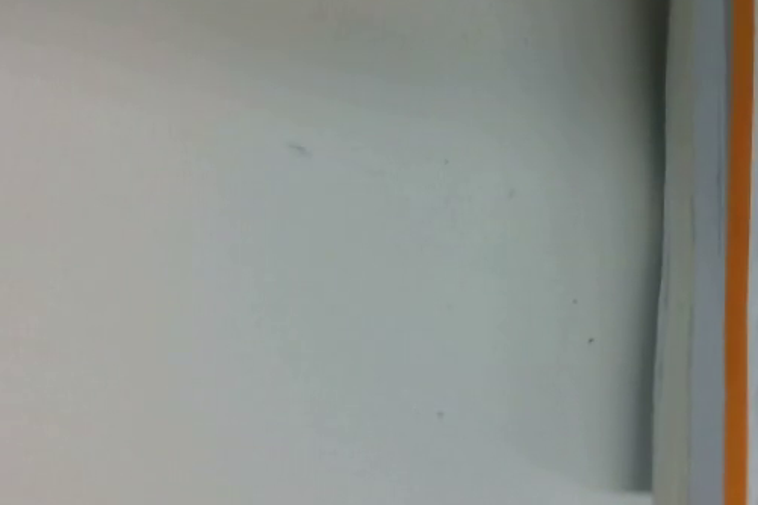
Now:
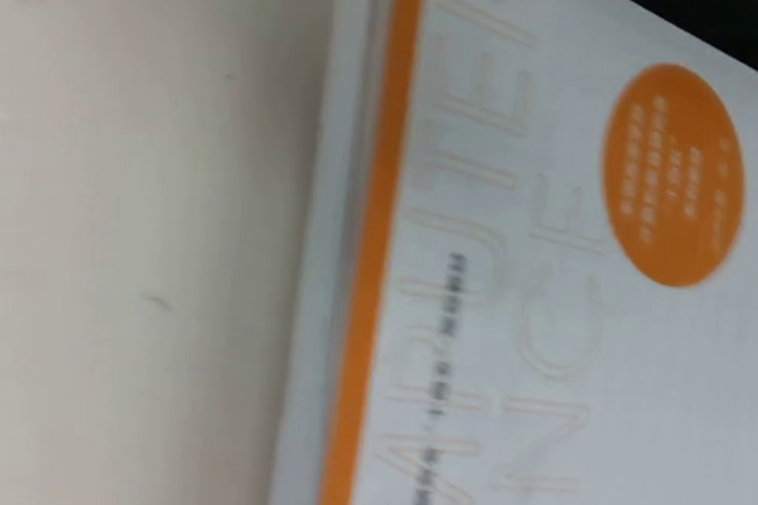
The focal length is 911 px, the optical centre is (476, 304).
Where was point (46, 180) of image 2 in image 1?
[192, 69]
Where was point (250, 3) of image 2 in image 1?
out of view
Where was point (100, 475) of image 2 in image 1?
[271, 288]
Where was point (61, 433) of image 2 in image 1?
[235, 257]
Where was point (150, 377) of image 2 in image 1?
[297, 212]
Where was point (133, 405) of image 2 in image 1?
[288, 234]
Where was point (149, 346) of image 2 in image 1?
[292, 188]
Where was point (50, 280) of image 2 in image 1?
[208, 143]
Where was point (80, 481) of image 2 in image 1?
[256, 293]
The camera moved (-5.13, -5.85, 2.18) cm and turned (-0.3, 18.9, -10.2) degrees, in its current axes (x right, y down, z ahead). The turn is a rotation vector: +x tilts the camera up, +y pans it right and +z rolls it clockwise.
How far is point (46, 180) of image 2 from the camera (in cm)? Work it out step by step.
Same point in image 1: (192, 69)
Lens distortion: small
Without the rotation = (192, 69) rotated by (0.3, -18.9, 10.2) degrees = (-130, -62)
Disparity in y = -62 - 180 = -242 px
Pixels from centre = -62 - 304 = -366 px
Depth = (focal length * move down - pixels from centre * move ahead) / disparity = (911 * (-5.85) - (-366) * 2.18) / (-242) = (-5329.35 - (-797.88)) / (-242) = -4531.47 / (-242) = 18.7 cm
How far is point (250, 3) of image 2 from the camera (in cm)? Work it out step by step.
Same point in image 1: out of view, so can't triangulate
Depth by eye: about 22.1 cm
